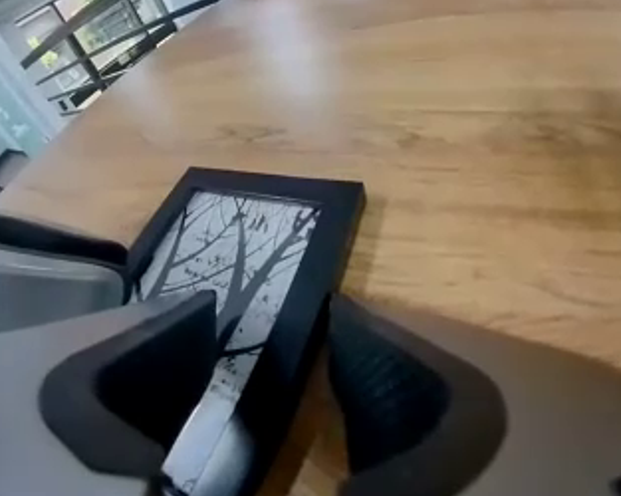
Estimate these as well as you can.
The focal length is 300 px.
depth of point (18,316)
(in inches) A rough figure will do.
4
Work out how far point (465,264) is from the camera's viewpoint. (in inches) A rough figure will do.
5
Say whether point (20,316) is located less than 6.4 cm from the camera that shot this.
No.
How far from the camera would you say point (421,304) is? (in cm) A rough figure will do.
11
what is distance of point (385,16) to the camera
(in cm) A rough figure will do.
25
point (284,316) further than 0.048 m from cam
Yes.
